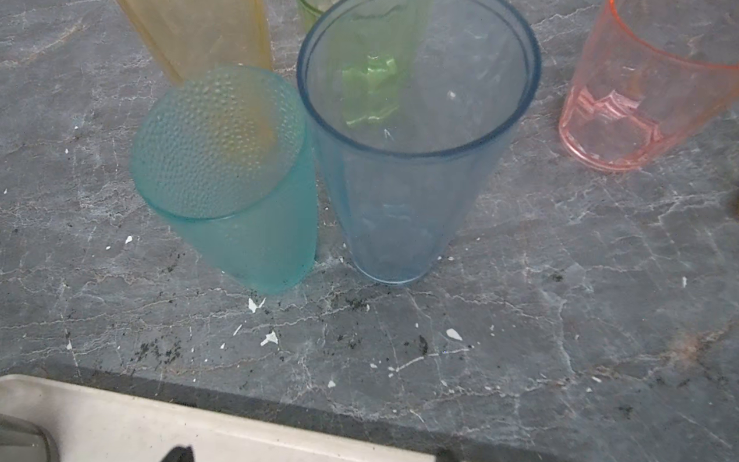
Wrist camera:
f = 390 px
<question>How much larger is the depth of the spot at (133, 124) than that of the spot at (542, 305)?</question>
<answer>around 6.6 cm</answer>
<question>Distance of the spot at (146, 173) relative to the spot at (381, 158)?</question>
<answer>around 10.1 cm</answer>
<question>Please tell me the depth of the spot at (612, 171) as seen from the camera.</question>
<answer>around 28.8 cm</answer>
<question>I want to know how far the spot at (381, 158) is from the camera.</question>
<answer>around 12.7 cm</answer>
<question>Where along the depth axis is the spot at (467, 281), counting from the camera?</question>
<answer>around 25.5 cm</answer>
